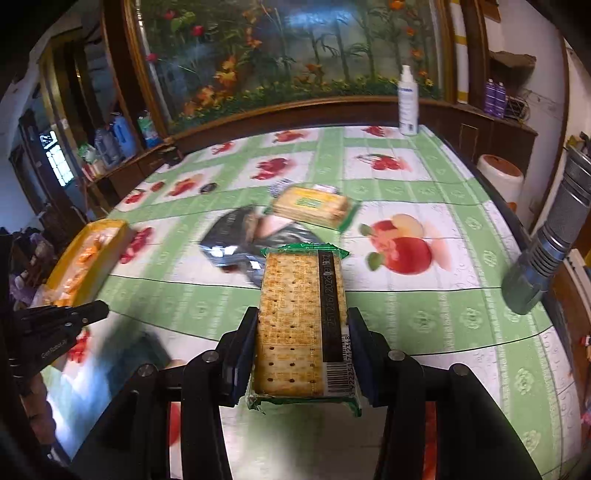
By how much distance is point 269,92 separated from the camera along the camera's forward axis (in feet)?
3.384

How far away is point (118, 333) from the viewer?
0.631 feet

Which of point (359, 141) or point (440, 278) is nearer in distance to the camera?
point (440, 278)

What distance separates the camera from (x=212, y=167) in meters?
0.470

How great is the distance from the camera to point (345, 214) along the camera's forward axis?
24.3 centimetres

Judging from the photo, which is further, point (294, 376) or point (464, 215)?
point (464, 215)

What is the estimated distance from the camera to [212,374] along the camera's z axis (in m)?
0.065

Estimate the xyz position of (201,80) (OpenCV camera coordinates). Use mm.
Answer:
(-585, -1019, 948)

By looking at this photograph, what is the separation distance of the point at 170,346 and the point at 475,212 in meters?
0.382

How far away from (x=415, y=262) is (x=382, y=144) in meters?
0.312

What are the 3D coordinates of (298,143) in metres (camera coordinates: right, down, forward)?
(-0.008, -0.249, 0.467)

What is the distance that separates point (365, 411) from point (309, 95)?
4.276ft

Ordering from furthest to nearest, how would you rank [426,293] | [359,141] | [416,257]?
[359,141] > [416,257] > [426,293]

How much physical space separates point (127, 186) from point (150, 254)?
1550 mm

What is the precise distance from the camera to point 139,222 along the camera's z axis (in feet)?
1.212

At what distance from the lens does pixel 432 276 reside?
7.23 inches

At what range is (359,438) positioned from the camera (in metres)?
0.108
